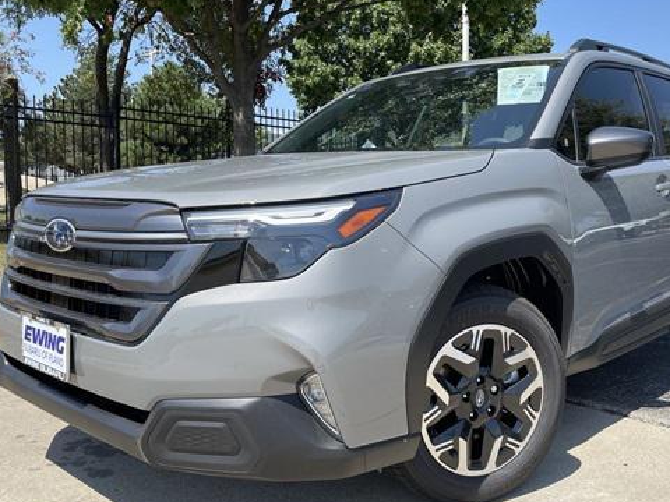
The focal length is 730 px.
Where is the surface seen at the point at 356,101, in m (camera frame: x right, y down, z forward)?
(0.12, -0.82, 4.03)

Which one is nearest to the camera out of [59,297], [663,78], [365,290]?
[365,290]

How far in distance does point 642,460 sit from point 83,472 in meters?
2.43

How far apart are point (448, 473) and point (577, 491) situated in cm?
64

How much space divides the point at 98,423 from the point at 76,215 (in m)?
0.71

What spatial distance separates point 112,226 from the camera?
241 cm

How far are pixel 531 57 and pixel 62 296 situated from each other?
2.40 metres

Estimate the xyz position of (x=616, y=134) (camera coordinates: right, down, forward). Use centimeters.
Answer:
(118, -49, 302)

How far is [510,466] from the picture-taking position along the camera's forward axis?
2783 mm

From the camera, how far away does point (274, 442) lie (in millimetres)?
2161

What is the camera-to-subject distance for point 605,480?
9.83 feet

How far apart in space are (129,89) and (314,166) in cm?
2347

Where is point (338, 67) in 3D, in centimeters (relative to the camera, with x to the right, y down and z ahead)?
(12, -587, 2353)

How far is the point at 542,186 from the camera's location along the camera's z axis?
289 cm

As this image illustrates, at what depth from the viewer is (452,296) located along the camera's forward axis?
2.45 metres

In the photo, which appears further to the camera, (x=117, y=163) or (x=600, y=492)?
(x=117, y=163)

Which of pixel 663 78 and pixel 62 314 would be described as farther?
pixel 663 78

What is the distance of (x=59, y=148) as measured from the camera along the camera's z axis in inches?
792

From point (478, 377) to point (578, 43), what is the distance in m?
1.88

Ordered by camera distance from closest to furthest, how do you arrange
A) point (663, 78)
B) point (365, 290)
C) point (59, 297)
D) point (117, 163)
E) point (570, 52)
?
1. point (365, 290)
2. point (59, 297)
3. point (570, 52)
4. point (663, 78)
5. point (117, 163)

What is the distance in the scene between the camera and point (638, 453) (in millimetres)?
3259

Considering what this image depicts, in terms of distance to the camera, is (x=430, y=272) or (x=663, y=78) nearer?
(x=430, y=272)

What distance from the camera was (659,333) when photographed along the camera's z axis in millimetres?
3768
